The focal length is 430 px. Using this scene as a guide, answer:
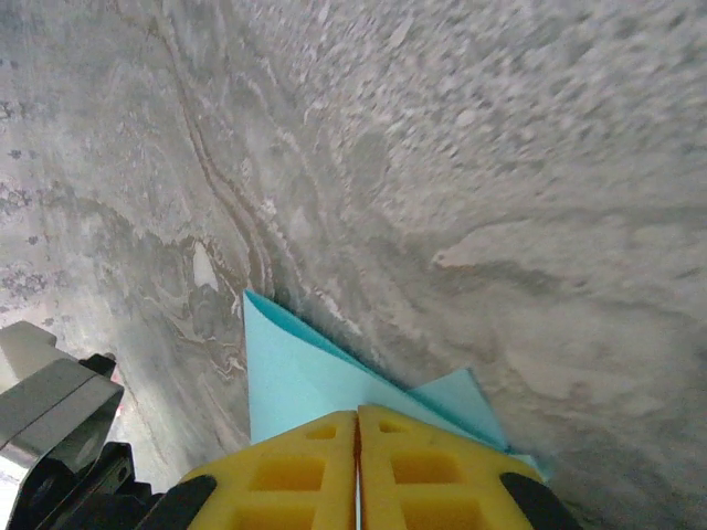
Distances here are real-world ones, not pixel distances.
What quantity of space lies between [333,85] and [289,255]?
0.044 m

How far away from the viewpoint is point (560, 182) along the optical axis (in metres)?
0.058

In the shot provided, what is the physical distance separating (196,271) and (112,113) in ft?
0.379

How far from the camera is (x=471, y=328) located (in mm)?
73

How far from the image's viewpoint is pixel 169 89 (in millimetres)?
157

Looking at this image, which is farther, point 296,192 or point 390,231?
point 296,192

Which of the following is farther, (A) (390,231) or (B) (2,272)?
(B) (2,272)

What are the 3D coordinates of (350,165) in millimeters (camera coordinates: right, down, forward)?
(-1, -21, 89)

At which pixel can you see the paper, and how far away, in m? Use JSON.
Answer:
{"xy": [289, 381], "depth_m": 0.117}

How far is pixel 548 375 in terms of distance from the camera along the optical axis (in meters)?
0.064

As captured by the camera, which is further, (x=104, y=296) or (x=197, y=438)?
(x=104, y=296)

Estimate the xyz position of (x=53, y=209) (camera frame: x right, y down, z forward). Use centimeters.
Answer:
(-32.2, -6.0, 45.7)

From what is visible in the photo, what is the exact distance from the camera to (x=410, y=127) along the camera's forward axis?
76 millimetres

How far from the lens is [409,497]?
59 mm

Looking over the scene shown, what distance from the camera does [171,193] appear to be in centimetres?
17.2

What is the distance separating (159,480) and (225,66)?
27.3 cm

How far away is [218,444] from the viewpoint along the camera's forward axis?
18.1cm

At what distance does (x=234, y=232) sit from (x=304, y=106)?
0.053 m
